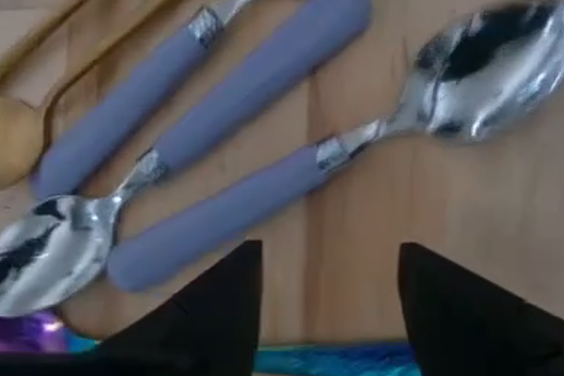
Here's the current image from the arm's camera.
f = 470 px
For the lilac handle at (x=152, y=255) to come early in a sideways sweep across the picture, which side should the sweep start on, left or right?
left
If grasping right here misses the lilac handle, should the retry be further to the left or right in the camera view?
left
